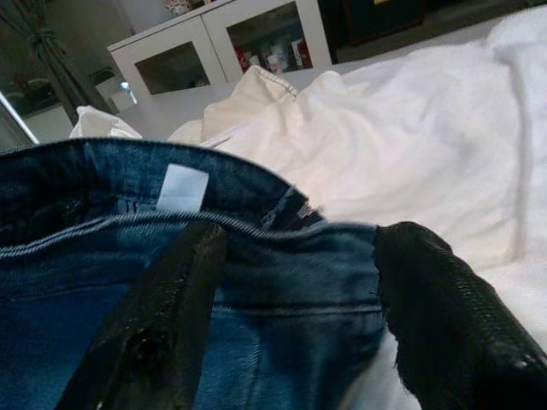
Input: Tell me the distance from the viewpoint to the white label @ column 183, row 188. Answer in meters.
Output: 0.170 m.
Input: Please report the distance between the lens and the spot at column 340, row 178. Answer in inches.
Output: 11.3 in.
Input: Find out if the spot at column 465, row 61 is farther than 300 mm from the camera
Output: Yes.
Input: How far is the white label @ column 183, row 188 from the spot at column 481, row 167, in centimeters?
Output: 20.3 cm.
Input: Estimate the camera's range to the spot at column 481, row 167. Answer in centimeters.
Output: 23.8 cm.
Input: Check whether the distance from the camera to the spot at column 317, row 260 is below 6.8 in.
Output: Yes.
